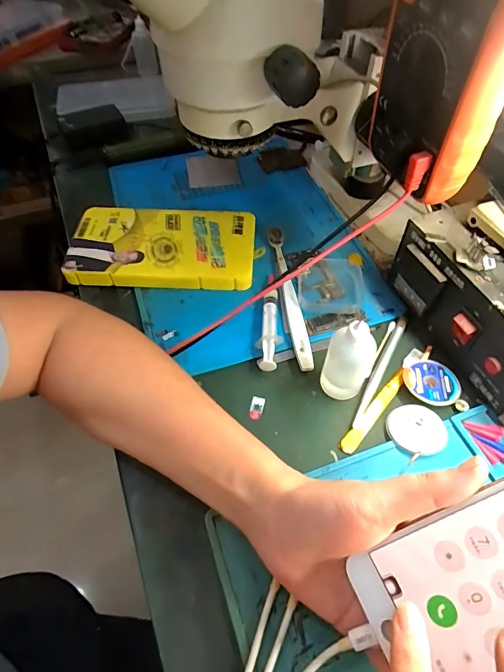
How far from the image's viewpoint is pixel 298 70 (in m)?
0.282

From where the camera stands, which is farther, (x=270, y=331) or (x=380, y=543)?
(x=270, y=331)

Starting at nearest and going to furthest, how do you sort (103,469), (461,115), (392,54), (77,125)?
(461,115) → (392,54) → (77,125) → (103,469)

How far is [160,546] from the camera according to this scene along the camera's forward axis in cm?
28.3

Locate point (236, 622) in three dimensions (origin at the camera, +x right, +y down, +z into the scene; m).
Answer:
(-0.010, 0.177, 0.253)

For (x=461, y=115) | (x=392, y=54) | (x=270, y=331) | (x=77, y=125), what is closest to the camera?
(x=461, y=115)

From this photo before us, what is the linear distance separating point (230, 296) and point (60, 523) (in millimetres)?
882

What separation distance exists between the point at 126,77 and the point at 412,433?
2.304 ft

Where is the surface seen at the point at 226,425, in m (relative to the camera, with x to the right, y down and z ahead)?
(-0.017, 0.061, 0.279)

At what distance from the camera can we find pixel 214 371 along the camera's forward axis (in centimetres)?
36.8

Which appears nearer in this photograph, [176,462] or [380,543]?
[380,543]

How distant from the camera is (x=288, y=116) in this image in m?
0.358

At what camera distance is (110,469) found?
1.015 metres

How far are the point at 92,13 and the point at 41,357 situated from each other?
0.758 metres

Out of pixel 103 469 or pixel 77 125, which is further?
pixel 103 469

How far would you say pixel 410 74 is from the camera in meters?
0.260

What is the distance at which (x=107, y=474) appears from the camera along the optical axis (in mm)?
1013

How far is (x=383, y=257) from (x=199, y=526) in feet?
1.085

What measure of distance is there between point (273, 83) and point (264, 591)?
35.3cm

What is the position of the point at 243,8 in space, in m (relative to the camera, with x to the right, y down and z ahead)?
(-0.006, -0.250, 0.314)

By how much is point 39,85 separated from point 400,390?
0.790 m

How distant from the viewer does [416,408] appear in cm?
33.3

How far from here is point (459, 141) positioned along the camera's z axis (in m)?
0.247
